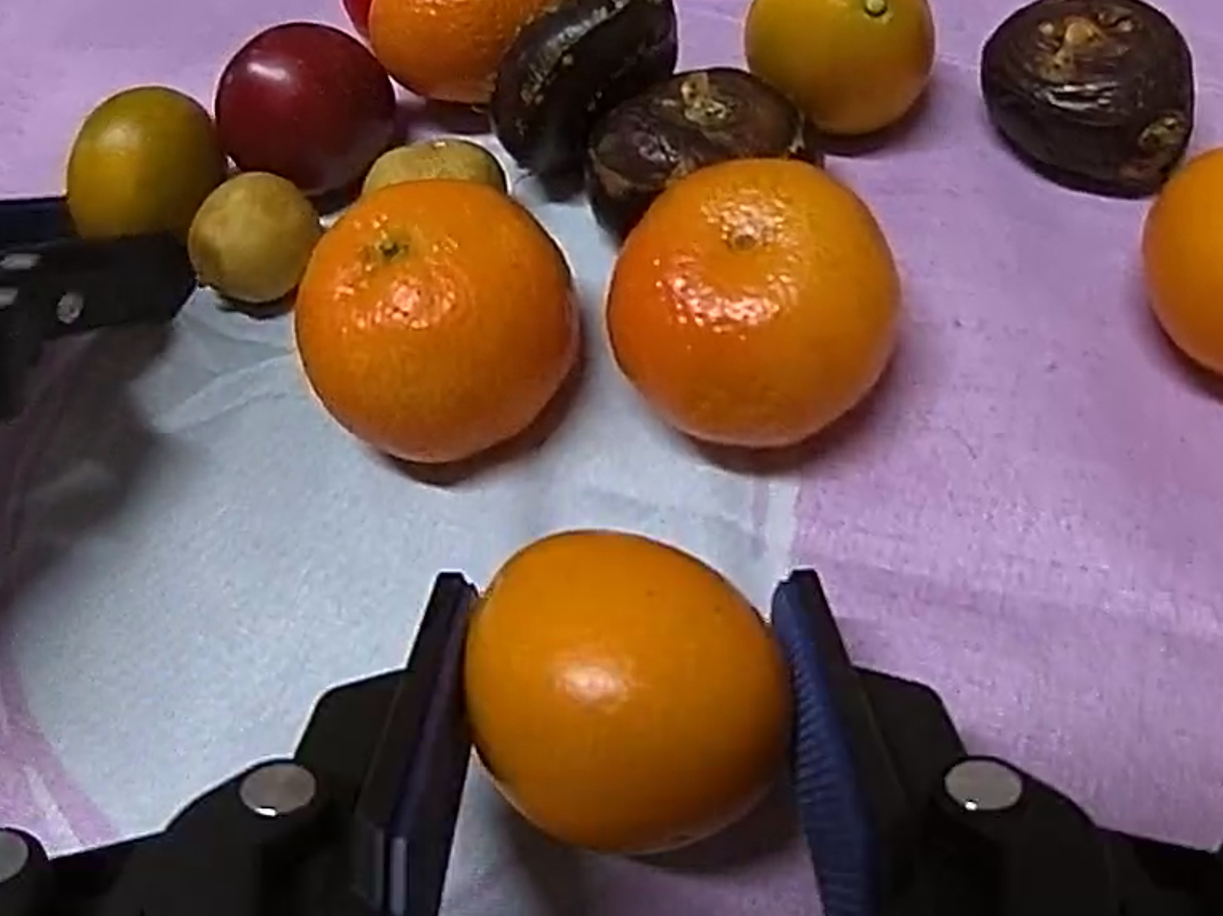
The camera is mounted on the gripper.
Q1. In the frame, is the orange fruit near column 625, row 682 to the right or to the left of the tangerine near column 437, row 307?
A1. right

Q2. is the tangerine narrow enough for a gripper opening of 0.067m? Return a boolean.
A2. true

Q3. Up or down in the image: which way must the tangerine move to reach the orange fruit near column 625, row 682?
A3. down

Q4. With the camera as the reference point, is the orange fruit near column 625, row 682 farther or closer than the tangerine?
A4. closer

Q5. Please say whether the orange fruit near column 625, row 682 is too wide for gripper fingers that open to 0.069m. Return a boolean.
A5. false

